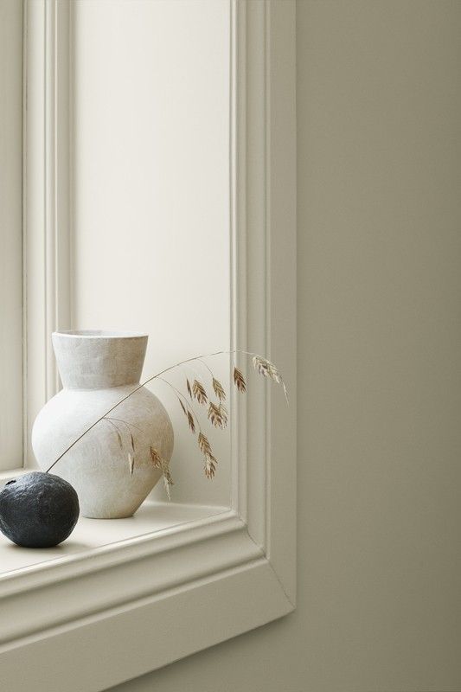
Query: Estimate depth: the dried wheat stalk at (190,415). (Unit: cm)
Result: Approximately 198 centimetres.
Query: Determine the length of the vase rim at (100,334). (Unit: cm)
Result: Roughly 14 centimetres.
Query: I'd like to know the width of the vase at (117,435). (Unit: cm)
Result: I'd say 19 centimetres.
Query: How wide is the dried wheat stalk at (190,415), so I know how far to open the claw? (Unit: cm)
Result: 16 centimetres wide.
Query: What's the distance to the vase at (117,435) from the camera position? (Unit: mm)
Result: 1922 millimetres from the camera.
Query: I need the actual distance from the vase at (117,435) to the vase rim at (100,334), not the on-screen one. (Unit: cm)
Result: Just about 21 centimetres.
